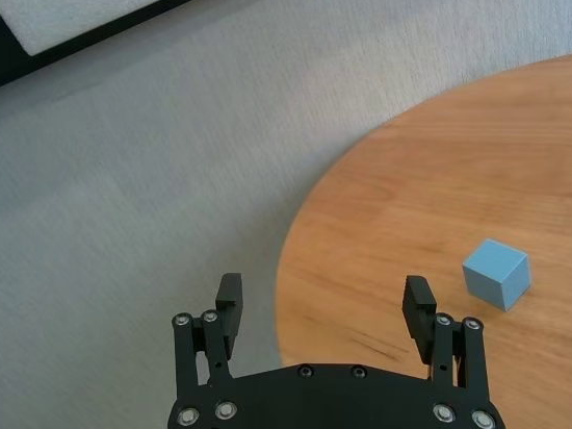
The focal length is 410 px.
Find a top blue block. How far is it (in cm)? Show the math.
Position in the image: (493, 259)
Edge pixels: (475, 250), (514, 268)
Size in the image = √((514 - 475)² + (268 - 250)²) = 43 px
Actual size ≈ 2.7 cm
Depth = focal length × actual size / size in the image = 410 × 2.7 / 43 = 25.7 cm
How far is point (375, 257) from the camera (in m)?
0.36
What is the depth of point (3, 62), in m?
0.37
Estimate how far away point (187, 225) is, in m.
0.52
